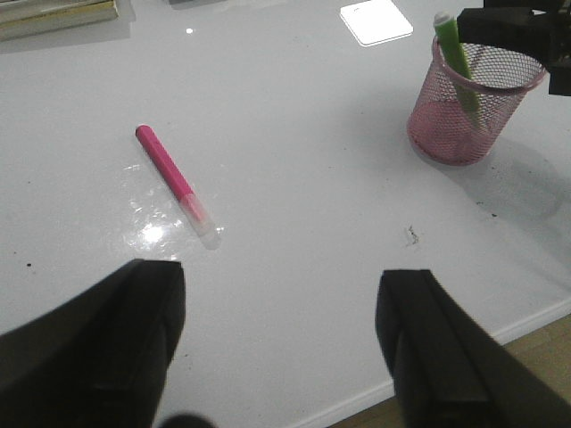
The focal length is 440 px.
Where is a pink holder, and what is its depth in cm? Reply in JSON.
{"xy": [455, 135], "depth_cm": 38.3}
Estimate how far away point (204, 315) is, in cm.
33.3
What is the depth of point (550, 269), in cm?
35.7
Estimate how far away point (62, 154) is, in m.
0.413
